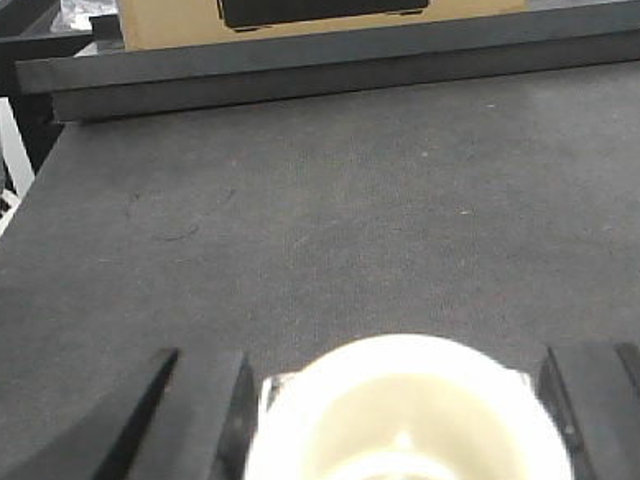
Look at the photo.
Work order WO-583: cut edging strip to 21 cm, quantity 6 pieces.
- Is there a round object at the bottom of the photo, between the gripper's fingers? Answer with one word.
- Yes
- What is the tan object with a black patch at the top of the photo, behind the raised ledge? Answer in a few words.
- A cardboard box
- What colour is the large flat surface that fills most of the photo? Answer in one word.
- Black
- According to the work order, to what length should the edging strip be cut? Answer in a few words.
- 21 cm
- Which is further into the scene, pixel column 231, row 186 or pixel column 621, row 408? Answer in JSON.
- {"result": "pixel column 231, row 186"}
